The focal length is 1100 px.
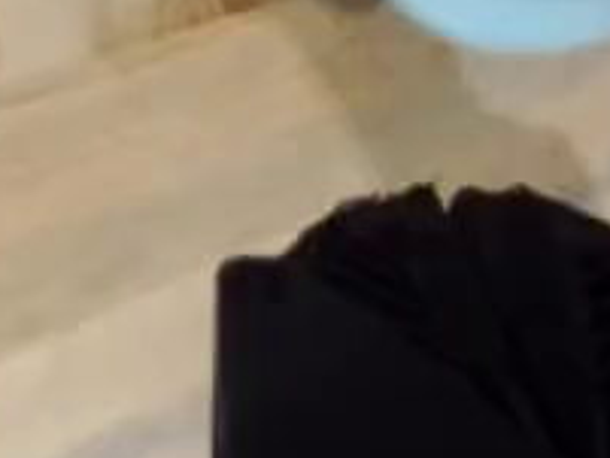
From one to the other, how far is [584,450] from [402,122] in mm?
348

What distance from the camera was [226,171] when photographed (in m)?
0.410

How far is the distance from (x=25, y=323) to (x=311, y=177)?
0.450 feet

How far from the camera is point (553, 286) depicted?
0.172 meters

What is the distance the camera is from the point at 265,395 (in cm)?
14.5

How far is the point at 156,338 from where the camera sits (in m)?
0.406

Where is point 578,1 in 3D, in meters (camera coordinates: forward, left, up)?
(0.376, -0.091, 0.077)

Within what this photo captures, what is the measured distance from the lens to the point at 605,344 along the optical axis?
0.530ft

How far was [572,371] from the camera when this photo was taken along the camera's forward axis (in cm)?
15.6

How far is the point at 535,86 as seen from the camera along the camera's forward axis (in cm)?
55.0

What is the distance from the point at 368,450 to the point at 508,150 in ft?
1.383

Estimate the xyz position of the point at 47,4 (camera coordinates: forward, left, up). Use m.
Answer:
(0.334, 0.080, 0.070)

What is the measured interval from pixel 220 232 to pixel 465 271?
0.249 metres

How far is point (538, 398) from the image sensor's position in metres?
0.151

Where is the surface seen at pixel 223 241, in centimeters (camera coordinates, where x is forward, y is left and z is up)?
(41.9, 3.1, -0.4)

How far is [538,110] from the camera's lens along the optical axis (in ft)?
1.828
